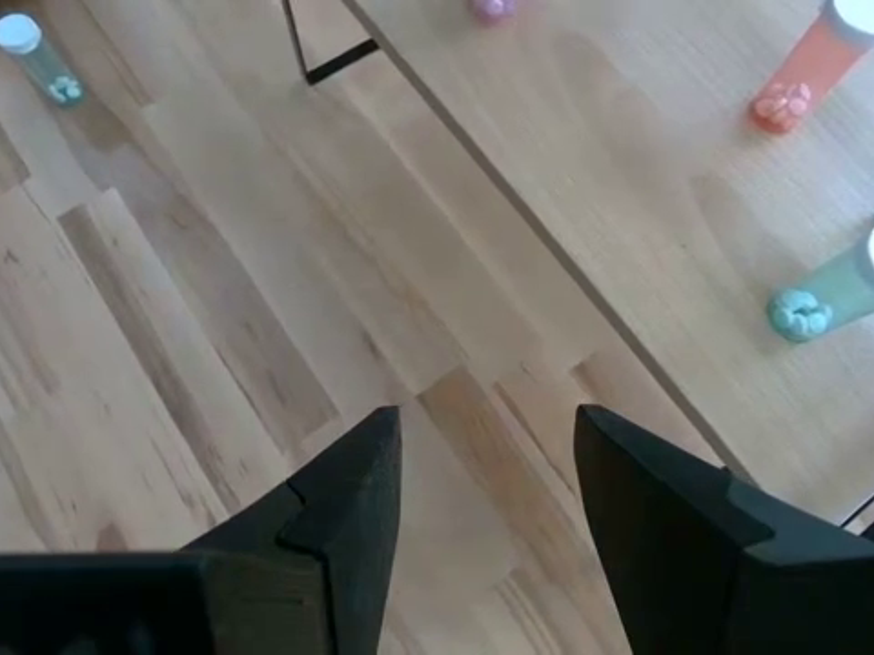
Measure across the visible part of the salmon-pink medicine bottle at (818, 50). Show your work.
True span ≈ 2.2 cm
Opposite edges: (803, 35), (842, 76)
Span in the image = √((842 − 803)² + (76 − 35)²) = 57 px
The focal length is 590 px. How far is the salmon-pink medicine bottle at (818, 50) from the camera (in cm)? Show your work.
Depth = focal length × true span ÷ span in the image = 590 × 2.2 ÷ 57 = 22.8 cm
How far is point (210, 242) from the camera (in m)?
0.403
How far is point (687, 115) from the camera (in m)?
0.269
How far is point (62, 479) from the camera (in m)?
0.354
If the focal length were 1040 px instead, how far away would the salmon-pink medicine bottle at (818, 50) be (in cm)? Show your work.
Depth = focal length × true span ÷ span in the image = 1040 × 2.2 ÷ 57 = 40.1 cm
